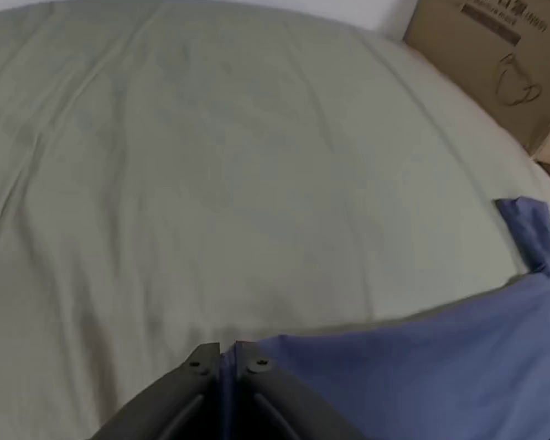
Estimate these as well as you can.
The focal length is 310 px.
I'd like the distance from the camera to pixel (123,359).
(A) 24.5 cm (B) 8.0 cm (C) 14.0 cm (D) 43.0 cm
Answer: C
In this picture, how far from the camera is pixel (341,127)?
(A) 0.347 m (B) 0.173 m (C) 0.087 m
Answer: A
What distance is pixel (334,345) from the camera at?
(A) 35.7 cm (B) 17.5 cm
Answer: B
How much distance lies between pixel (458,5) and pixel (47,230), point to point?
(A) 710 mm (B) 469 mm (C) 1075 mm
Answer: C
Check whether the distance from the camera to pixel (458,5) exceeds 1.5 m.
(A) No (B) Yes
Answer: A
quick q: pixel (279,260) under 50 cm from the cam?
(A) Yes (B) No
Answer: A
